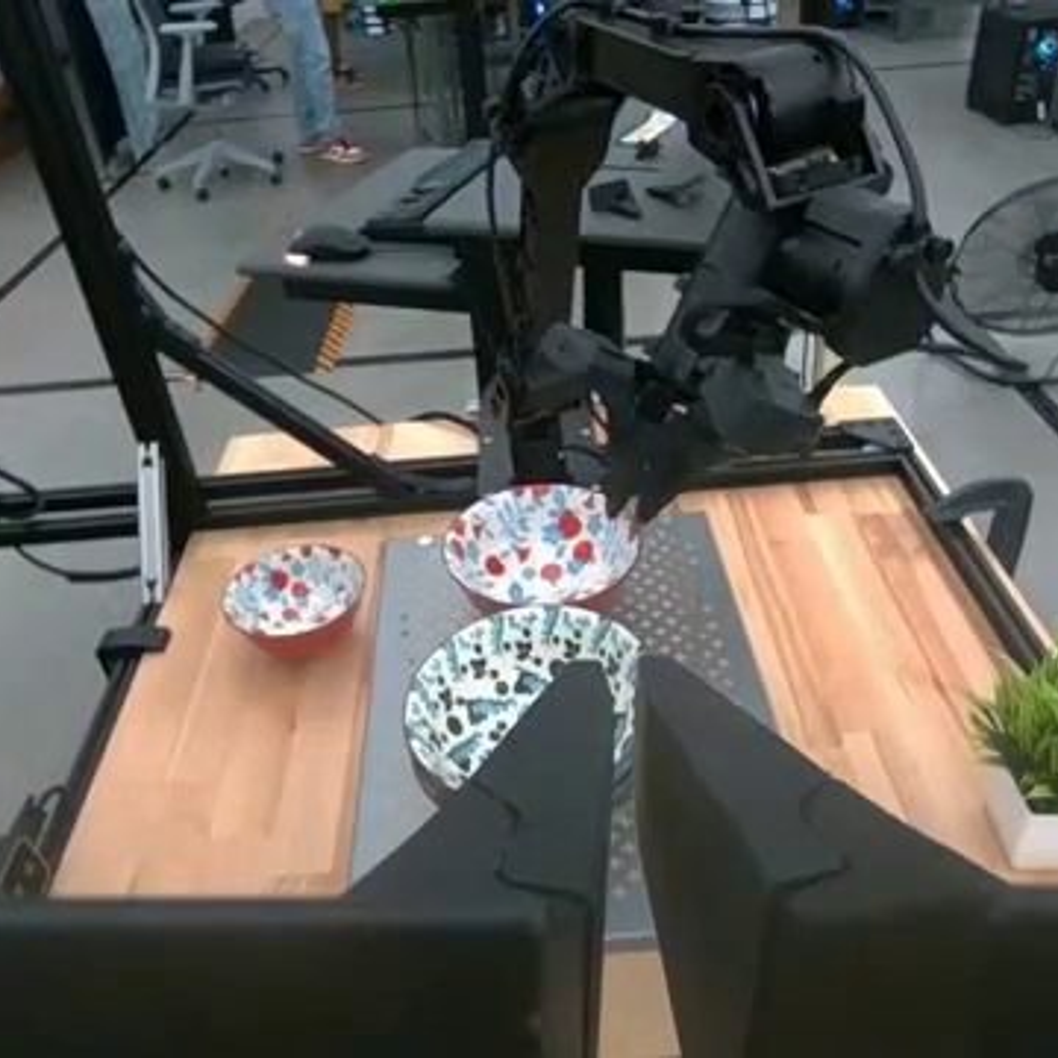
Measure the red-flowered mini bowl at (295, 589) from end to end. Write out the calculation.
Physical size ≈ 11.4 cm
Endpoints: (224, 601), (357, 601)
Apparent size = 357 − 224 = 133 px
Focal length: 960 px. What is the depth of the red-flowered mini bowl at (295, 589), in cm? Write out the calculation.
Depth = focal length × physical size ÷ apparent size = 960 × 11.4 ÷ 133 = 82.3 cm
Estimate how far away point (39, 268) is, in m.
3.947
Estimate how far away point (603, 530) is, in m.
0.646
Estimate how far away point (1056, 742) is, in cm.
54.3
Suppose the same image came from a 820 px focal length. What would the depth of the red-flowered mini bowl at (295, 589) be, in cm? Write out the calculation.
Depth = focal length × physical size ÷ apparent size = 820 × 11.4 ÷ 133 = 70.3 cm
